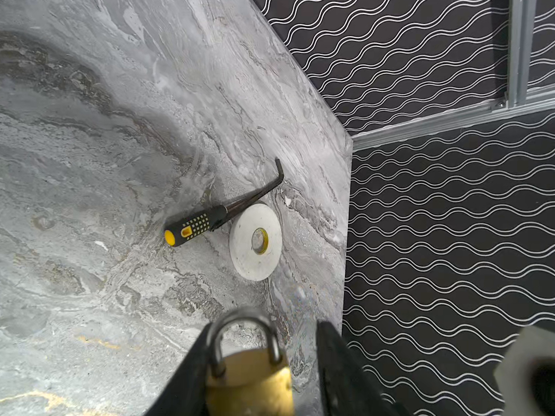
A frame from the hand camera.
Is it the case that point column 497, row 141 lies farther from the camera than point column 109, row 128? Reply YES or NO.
YES.
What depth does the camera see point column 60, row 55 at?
About 23.0 cm.
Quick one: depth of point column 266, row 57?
About 48.7 cm.
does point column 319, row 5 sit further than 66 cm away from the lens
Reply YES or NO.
NO.
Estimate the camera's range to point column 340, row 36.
About 54.9 cm.
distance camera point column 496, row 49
About 52.5 cm.
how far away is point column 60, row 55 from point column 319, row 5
About 47.3 cm.
